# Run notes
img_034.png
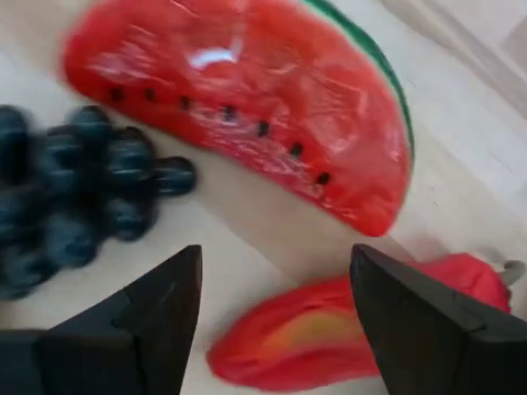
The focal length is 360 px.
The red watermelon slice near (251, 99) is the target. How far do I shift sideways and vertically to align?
Correction is 0.009 m to the left and 0.045 m up.

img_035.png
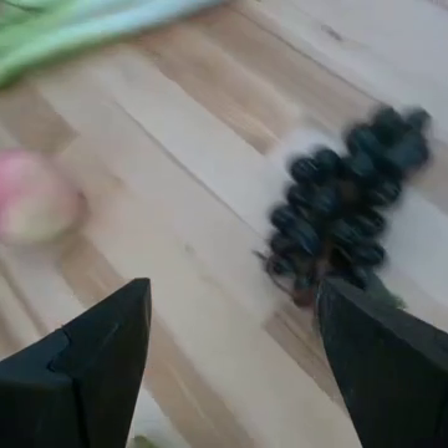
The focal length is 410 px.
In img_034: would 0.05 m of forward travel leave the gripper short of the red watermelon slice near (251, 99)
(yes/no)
no

